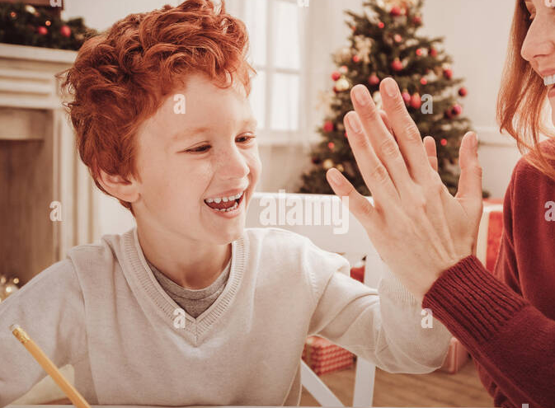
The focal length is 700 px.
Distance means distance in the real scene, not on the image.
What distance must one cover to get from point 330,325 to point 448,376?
2580 millimetres

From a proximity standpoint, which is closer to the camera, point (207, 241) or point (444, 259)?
point (444, 259)

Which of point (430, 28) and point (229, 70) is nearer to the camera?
point (229, 70)

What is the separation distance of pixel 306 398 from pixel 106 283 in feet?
7.35

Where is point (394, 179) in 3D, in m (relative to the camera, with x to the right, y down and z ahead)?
(0.13, -0.03, 0.80)

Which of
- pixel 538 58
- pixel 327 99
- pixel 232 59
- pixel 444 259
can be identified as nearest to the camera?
pixel 444 259

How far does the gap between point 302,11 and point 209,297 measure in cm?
393

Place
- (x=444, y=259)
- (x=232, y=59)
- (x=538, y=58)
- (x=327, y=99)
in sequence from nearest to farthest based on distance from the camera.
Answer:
1. (x=444, y=259)
2. (x=538, y=58)
3. (x=232, y=59)
4. (x=327, y=99)

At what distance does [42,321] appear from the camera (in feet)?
3.31

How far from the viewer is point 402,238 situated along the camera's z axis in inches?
30.2

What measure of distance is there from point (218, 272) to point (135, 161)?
0.22 metres

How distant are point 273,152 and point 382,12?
3.63 feet

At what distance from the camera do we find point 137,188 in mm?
1088

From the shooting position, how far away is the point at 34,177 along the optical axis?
3321mm

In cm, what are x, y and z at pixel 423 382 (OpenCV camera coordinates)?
(73, 89, 341)

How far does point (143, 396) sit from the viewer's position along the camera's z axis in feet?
3.44

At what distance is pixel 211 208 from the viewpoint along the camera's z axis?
1.02 meters

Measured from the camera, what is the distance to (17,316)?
99cm

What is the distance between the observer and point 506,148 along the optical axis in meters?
4.60

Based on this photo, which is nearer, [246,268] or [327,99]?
[246,268]

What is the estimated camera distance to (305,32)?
188 inches

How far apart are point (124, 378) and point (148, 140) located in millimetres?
358

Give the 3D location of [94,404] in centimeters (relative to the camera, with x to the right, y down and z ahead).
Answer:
(-27, 29, 102)
